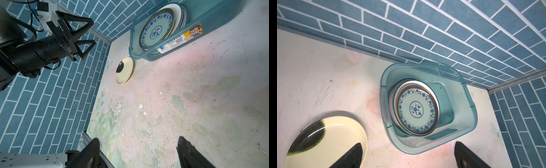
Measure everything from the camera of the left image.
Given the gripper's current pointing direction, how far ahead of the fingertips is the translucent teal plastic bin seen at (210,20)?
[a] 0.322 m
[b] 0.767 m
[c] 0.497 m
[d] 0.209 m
[d] 0.209 m
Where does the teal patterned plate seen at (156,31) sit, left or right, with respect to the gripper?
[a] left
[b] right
[b] right
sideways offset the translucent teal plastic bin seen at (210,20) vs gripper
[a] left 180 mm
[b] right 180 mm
[b] right 180 mm
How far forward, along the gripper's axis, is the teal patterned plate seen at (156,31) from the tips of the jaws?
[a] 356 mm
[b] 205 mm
[a] 356 mm
